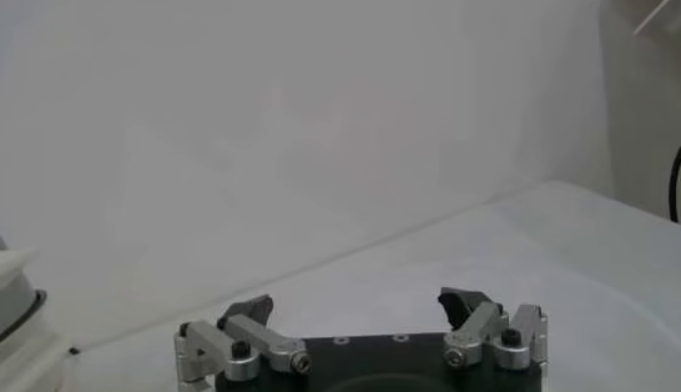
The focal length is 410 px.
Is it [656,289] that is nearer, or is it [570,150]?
[656,289]

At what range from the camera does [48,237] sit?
561 mm

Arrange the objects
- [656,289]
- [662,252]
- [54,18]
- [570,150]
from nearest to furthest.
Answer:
[656,289]
[662,252]
[54,18]
[570,150]

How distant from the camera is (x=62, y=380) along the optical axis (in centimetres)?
29.8

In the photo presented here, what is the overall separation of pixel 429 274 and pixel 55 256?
51.6 cm

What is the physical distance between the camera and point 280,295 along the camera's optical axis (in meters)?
0.521

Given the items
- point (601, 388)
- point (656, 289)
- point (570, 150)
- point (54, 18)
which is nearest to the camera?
point (601, 388)

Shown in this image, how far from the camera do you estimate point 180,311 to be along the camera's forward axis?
59.6cm

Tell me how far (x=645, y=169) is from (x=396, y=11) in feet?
1.266

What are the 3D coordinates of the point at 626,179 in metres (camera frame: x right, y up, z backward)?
(0.379, 0.022, -0.545)

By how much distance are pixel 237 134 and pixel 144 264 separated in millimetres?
233

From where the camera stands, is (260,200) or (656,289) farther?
(260,200)

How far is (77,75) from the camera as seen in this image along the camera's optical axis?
0.492m

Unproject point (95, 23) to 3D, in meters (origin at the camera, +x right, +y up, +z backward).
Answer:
(-0.284, 0.200, -0.473)

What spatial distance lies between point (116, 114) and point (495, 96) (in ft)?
1.541

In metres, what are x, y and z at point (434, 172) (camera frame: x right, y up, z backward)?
(0.122, 0.030, -0.537)

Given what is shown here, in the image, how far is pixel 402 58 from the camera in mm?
491

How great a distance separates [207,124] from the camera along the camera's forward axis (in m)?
0.511

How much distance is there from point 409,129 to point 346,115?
0.267 feet

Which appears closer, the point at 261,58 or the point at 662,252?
the point at 662,252

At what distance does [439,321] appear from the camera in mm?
342

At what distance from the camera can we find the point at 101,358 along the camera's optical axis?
1.773 feet

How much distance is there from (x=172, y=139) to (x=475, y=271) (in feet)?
1.282
